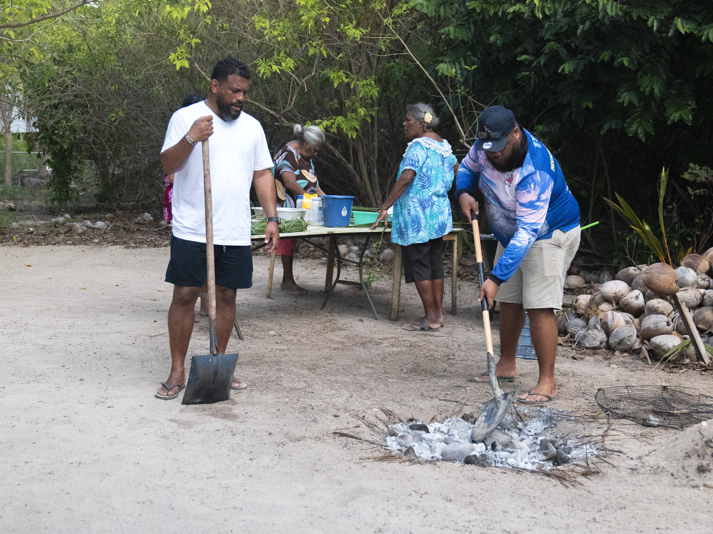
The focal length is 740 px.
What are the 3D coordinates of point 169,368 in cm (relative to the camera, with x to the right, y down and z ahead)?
(-114, 62, 455)

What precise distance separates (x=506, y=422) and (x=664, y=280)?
2.23 meters

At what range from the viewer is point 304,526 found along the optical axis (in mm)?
2582

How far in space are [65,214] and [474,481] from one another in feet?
38.0

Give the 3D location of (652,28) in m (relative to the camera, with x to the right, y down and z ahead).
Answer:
(2.58, -2.08, 6.38)

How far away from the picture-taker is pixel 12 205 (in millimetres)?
13733

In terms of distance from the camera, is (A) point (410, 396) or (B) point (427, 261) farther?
(B) point (427, 261)

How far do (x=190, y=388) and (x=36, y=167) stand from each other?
2167 cm

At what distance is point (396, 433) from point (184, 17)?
623cm

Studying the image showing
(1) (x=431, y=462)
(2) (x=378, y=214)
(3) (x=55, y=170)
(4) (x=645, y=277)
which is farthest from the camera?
(3) (x=55, y=170)

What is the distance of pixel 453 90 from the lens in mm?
8371

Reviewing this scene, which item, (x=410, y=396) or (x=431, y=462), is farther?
(x=410, y=396)

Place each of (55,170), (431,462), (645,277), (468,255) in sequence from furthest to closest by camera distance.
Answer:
(55,170)
(468,255)
(645,277)
(431,462)

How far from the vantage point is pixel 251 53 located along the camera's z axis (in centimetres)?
963

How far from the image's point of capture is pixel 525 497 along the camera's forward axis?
112 inches

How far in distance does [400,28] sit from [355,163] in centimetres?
214

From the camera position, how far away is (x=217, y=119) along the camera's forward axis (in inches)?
150

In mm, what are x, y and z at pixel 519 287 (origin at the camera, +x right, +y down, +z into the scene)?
(914, 114, 4116)

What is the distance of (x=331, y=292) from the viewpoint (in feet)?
22.7

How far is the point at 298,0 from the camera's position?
769 centimetres

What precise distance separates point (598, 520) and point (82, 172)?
12652 mm

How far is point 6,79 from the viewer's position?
39.4ft
